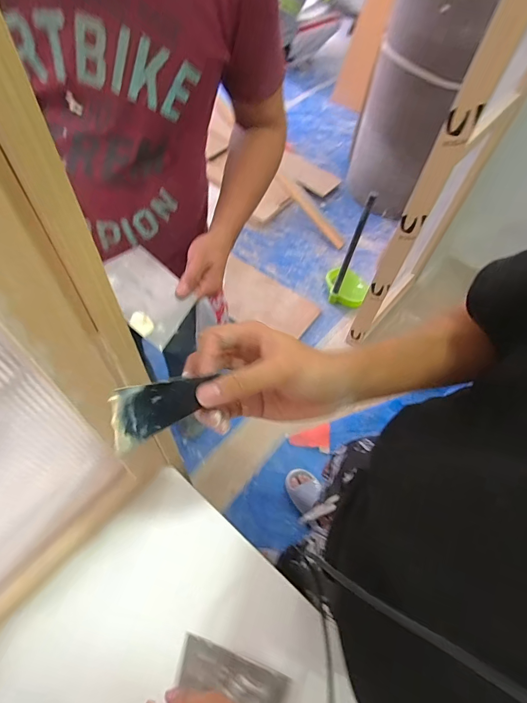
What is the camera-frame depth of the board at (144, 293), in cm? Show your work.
Edge pixels: (105, 262), (178, 328)
Actual size across the view ~ 13.8 cm
Size in the image = sqrt((178 - 105)**2 + (328 - 262)**2) = 98 px
Focal length ~ 390 px
Distance = focal length * actual size / size in the image = 390 * 13.8 / 98 = 54.9 cm
